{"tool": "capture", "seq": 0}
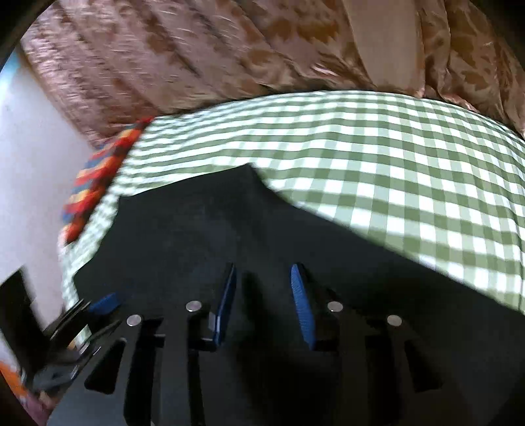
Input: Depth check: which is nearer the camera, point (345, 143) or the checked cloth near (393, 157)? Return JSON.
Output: {"result": "checked cloth near (393, 157)"}
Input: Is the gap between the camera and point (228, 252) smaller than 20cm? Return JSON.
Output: {"result": true}
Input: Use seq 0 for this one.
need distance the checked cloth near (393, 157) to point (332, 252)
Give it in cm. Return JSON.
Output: {"result_cm": 11.9}
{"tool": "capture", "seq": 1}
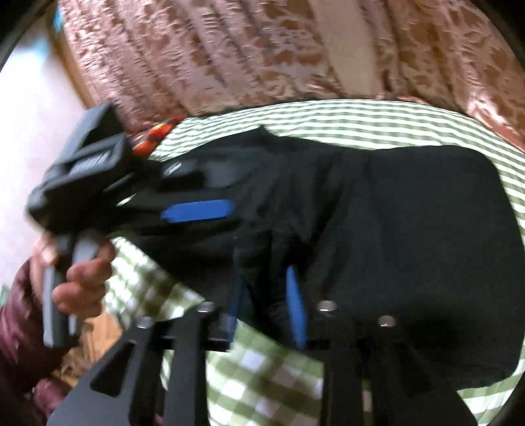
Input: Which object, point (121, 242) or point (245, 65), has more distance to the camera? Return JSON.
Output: {"result": "point (245, 65)"}
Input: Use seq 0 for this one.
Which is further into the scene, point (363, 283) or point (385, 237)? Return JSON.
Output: {"result": "point (385, 237)"}
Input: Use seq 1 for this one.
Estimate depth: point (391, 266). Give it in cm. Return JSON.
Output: {"result_cm": 12.1}
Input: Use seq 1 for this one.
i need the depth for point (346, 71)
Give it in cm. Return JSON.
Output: {"result_cm": 31.5}
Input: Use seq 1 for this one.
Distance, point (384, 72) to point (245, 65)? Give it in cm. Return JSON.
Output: {"result_cm": 32.2}
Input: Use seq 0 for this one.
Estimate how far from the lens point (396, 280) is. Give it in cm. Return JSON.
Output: {"result_cm": 9.9}
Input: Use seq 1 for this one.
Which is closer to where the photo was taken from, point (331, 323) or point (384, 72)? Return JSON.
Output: {"result": "point (331, 323)"}
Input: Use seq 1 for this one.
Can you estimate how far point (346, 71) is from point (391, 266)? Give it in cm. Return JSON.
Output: {"result_cm": 41.1}
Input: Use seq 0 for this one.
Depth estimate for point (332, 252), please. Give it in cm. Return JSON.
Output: {"result_cm": 12.4}
